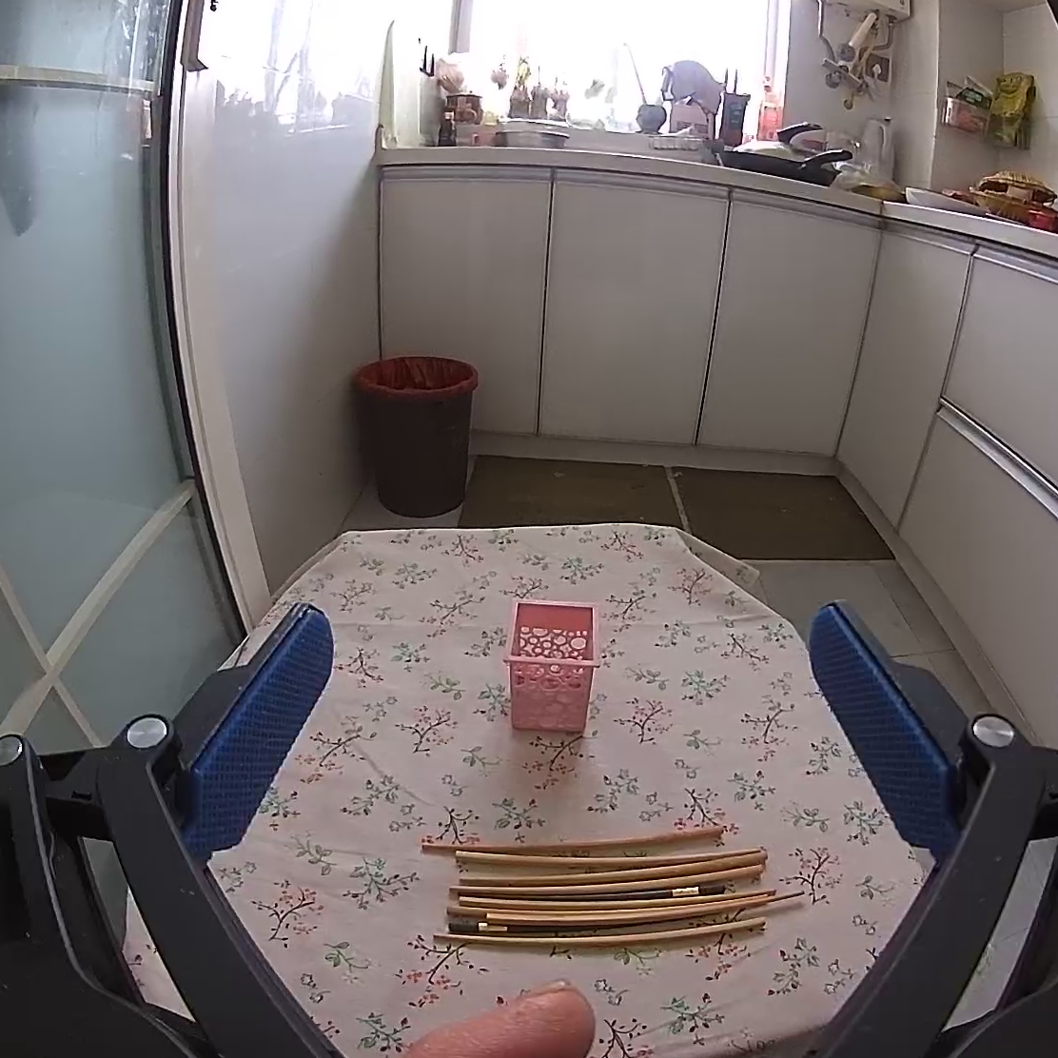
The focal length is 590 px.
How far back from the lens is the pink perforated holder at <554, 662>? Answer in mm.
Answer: 455 millimetres
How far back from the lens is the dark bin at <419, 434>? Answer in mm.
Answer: 1180 millimetres
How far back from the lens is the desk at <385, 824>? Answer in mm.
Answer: 385 millimetres
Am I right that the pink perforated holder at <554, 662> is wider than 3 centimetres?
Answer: Yep
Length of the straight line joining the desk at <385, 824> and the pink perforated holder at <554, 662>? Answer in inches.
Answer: 7.9 inches
